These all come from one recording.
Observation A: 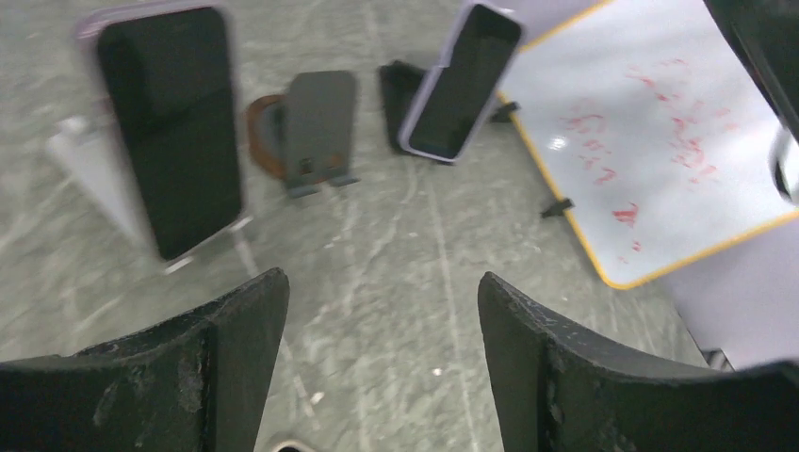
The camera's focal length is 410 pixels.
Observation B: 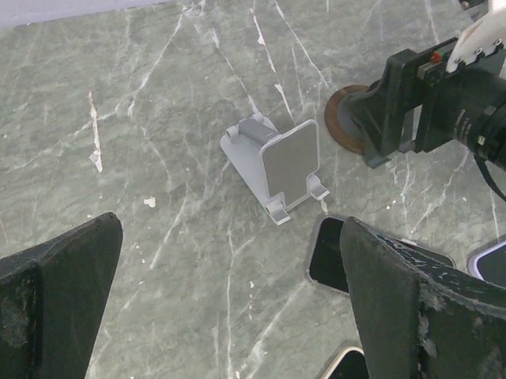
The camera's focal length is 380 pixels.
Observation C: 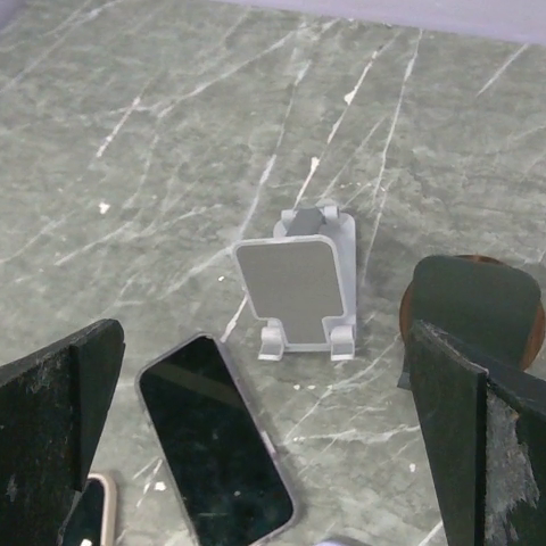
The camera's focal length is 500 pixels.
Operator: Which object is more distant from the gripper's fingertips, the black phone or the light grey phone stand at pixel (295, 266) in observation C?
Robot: The black phone
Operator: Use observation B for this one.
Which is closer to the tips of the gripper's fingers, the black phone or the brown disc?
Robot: The black phone
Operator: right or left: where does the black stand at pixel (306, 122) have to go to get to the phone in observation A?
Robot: Right
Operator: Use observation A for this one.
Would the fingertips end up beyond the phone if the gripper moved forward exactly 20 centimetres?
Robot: No
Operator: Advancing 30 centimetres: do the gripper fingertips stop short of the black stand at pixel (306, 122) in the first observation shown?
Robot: No
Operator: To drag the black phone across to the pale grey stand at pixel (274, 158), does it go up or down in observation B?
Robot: Up
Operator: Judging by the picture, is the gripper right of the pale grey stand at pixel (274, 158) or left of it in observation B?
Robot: Left
